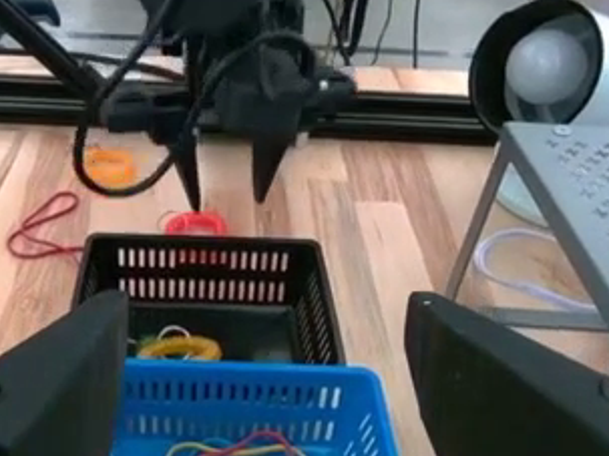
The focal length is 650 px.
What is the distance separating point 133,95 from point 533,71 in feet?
1.03

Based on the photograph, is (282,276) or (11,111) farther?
(11,111)

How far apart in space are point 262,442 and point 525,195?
35.1 cm

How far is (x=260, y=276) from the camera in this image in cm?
44.8

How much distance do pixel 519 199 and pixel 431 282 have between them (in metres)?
0.14

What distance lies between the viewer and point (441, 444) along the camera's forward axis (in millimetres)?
97

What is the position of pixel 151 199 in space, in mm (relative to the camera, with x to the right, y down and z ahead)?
(-132, -24, 548)

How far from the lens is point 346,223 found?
55.9 cm

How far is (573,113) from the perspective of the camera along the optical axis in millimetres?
498

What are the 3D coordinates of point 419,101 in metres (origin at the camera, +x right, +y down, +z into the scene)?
(0.118, -0.136, 0.715)

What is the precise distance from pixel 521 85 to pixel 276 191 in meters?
0.22

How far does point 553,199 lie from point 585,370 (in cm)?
27.1

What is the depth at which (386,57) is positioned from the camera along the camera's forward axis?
2.90m

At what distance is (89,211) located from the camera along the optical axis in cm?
52.4

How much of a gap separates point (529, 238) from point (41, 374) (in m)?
0.55

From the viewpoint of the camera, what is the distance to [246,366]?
34.8 centimetres

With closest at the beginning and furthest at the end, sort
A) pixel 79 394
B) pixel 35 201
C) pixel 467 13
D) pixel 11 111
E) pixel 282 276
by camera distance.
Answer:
1. pixel 79 394
2. pixel 282 276
3. pixel 35 201
4. pixel 11 111
5. pixel 467 13

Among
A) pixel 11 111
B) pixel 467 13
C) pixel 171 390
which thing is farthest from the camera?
pixel 467 13

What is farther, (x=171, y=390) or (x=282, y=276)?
(x=282, y=276)

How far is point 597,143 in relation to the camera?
0.39 meters

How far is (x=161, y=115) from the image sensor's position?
417 mm

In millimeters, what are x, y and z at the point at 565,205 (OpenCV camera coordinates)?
(123, -11, 334)

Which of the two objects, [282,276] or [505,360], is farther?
[282,276]
